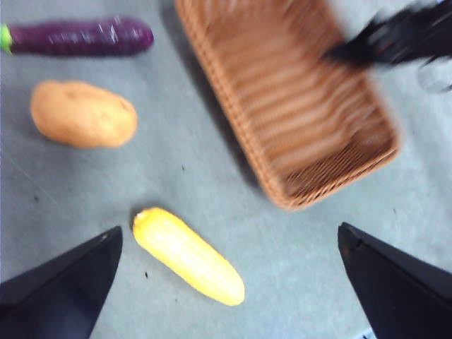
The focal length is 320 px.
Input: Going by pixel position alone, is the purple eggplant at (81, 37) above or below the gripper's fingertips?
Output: Above
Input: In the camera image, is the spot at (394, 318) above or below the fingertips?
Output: Below
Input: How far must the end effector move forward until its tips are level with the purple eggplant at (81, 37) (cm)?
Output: 25.3 cm
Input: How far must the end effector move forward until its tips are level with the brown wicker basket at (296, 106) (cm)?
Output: 36.0 cm
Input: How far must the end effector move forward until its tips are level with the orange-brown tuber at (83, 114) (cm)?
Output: 17.4 cm
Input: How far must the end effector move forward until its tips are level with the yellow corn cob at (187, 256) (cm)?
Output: 14.1 cm
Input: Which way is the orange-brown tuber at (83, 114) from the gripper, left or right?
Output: Left
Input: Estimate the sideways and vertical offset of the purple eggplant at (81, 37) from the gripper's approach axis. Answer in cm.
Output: 15.8 cm left, then 8.4 cm up
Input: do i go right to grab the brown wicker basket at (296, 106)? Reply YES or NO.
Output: YES
